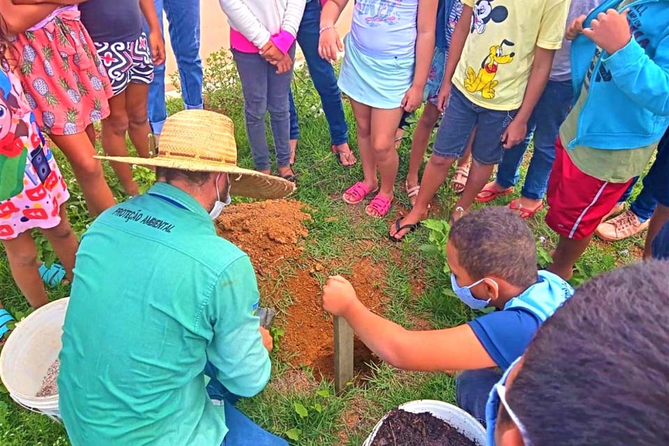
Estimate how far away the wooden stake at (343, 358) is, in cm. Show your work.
Opposite edges: (340, 317), (342, 391)
Actual size ≈ 31.6 cm
Size in the image = √((342 - 340)² + (391 - 317)²) = 74 px
Focal length ≈ 510 px
Depth = focal length × actual size / size in the image = 510 × 31.6 / 74 = 217.8 cm
